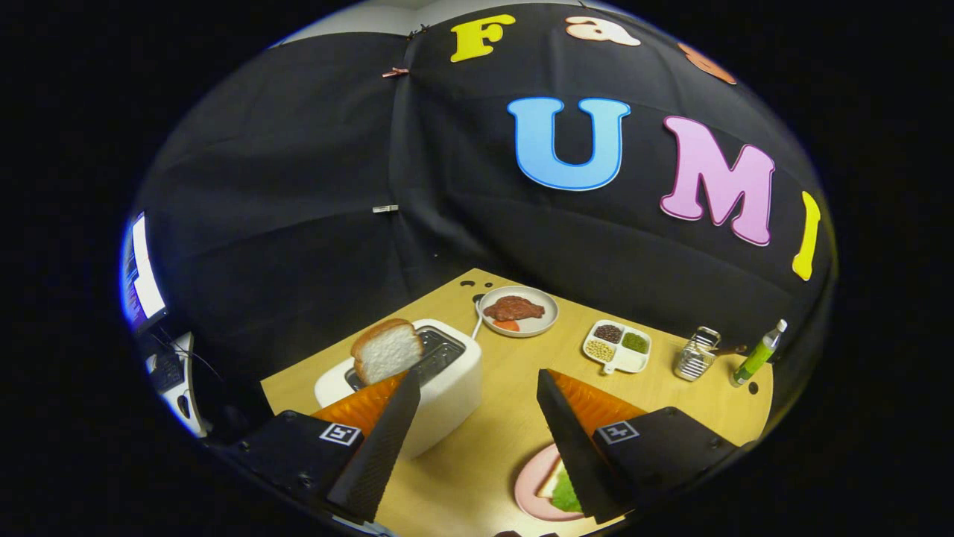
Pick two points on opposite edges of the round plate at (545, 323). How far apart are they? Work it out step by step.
Actual size ≈ 21.1 cm
Opposite edges: (477, 311), (557, 311)
Size in pixels = 557 − 477 = 80 px
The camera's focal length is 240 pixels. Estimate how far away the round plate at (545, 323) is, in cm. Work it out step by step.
Depth = focal length × actual size ÷ size in pixels = 240 × 21.1 ÷ 80 = 63.3 cm
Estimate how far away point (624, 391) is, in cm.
36.5
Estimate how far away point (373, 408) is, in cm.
9.6
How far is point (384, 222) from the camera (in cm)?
88.6
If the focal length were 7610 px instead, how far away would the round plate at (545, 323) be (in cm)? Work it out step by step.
Depth = focal length × actual size ÷ size in pixels = 7610 × 21.1 ÷ 80 = 2007.1 cm
